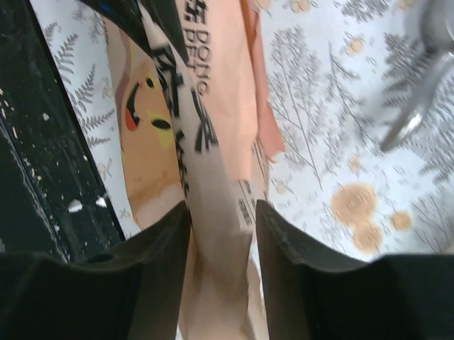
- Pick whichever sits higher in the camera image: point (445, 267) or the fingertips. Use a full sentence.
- In the camera image, the fingertips appear higher than point (445, 267).
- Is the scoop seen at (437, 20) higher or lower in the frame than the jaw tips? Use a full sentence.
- In the frame, the scoop seen at (437, 20) appears higher than the jaw tips.
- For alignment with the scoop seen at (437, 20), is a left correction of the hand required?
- no
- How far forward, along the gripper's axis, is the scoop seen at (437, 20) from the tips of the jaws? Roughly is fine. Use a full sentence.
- Measured along the approach axis, the fingertips are short of the scoop seen at (437, 20) by 0.16 metres.
